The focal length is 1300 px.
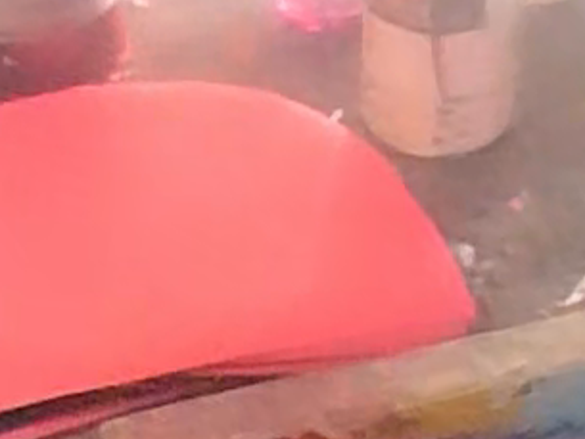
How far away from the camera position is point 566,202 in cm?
66.3

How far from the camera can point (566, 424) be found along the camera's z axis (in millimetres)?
524

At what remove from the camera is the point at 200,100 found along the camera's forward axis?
70.1 cm

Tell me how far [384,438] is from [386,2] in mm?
232

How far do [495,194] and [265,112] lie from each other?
13.2cm

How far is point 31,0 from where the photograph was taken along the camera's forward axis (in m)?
0.708

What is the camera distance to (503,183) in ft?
2.187

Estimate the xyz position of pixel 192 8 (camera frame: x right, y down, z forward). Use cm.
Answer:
(-6.4, -13.6, 83.3)

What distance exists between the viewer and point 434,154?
2.274 feet

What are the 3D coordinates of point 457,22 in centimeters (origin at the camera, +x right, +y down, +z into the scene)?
(8.2, -9.8, 64.2)

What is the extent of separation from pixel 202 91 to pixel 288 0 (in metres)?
0.121

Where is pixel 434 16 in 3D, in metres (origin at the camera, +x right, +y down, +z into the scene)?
(0.070, -0.100, 0.637)

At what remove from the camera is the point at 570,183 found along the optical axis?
0.671 meters

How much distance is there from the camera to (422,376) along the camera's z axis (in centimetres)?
50.8

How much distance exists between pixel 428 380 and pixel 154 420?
107 millimetres

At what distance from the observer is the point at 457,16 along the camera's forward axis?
2.093ft
